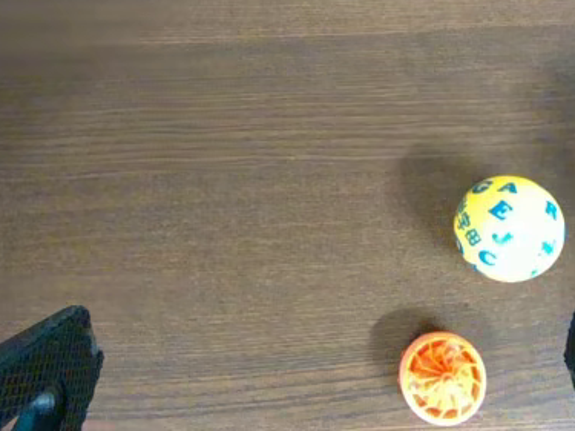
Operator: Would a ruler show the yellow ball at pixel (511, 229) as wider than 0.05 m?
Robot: Yes.
